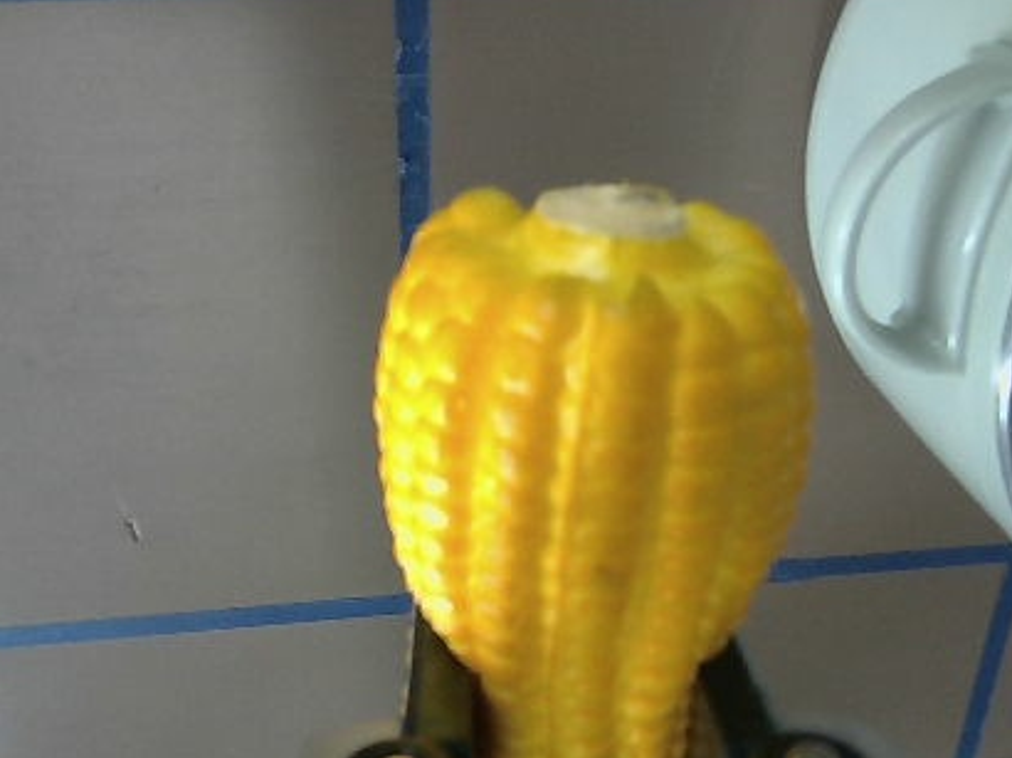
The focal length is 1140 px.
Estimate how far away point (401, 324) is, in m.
0.13
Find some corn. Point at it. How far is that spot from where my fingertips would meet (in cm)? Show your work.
Where the fingertips would meet: at (566, 668), depth ~ 16.0 cm
Corn: at (596, 401), depth ~ 11.6 cm
Ahead = object depth - fingertip depth = 11.6 - 16.0 = -4.4 cm
Right of the fingertips ~ 0.0 cm
Down from the fingertips ~ -4.3 cm
Straight-line distance = sqrt(ahead**2 + right**2 + down**2) = sqrt((-4.4)**2 + 0.0**2 + (-4.3)**2) = 6.2 cm
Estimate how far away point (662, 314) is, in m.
0.12
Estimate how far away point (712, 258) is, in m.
0.12
